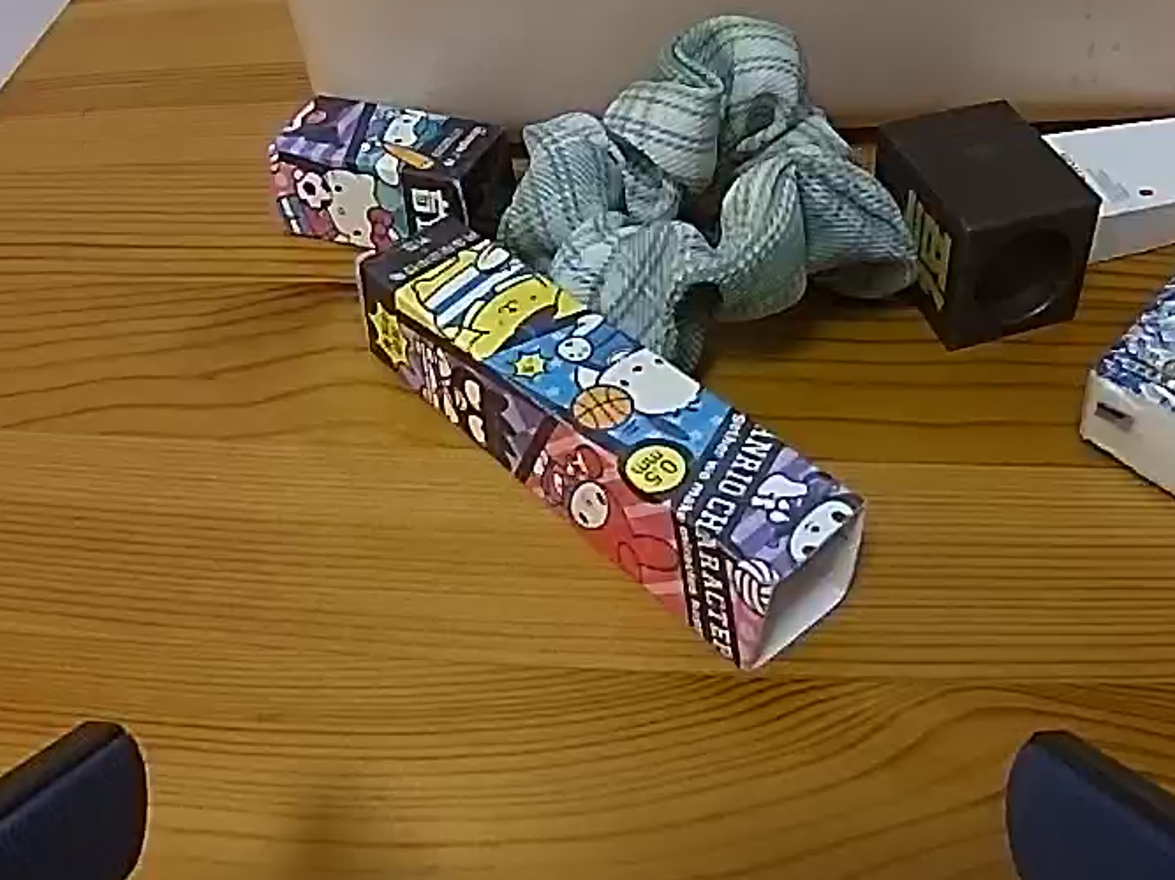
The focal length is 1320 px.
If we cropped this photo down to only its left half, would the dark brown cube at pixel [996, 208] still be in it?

no

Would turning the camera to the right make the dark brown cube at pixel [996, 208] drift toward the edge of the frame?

no

